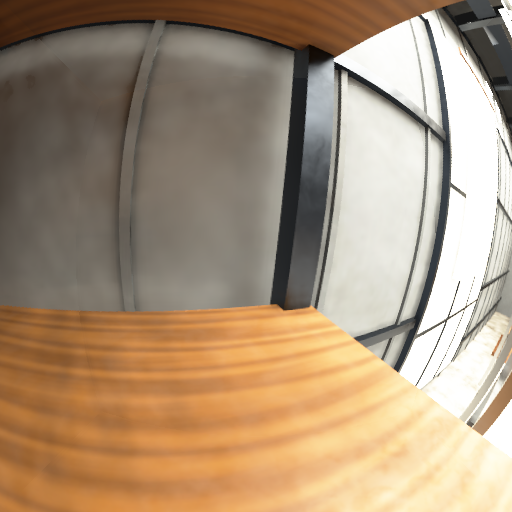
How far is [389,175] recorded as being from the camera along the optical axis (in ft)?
2.742

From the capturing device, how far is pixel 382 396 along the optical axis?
27.3 cm

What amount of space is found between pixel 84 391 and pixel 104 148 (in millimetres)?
558

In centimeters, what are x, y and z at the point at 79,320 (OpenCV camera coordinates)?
(-37.8, 13.8, 37.6)

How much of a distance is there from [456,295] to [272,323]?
6.313ft

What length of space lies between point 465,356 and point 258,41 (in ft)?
15.568

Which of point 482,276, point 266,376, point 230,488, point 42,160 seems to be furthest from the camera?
point 482,276

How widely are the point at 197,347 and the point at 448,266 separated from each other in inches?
64.33

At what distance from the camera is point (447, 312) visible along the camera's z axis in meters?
1.404

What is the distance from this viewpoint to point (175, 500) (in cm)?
11.7

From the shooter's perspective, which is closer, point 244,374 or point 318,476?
point 318,476

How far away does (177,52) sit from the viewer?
17.69 inches

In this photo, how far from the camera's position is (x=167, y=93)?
48.4 cm

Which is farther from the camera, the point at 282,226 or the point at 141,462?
the point at 282,226

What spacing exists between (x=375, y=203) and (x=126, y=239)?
2.958 ft

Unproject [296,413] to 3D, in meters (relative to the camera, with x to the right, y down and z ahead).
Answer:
(0.054, 0.210, 0.253)

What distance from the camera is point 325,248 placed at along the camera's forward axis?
79.0 cm

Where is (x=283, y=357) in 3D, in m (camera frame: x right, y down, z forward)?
(0.049, 0.180, 0.377)

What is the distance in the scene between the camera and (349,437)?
20.7 cm

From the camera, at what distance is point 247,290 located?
2.377ft

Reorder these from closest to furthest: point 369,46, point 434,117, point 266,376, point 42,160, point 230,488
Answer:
point 230,488
point 266,376
point 42,160
point 369,46
point 434,117

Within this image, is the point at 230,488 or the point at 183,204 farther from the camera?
the point at 183,204

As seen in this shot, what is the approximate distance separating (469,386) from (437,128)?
3.346 meters
